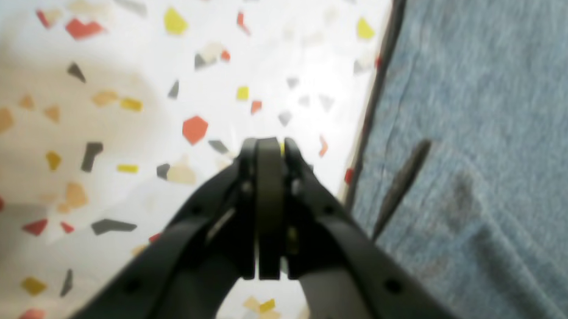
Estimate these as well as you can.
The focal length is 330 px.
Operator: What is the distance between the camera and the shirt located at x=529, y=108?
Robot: 8.4 inches
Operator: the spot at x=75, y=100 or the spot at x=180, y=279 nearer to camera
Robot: the spot at x=180, y=279
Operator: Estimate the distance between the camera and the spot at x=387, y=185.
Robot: 7.4 inches
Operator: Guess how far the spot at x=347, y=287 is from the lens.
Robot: 2.7 inches
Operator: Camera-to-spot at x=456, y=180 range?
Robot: 7.7 inches
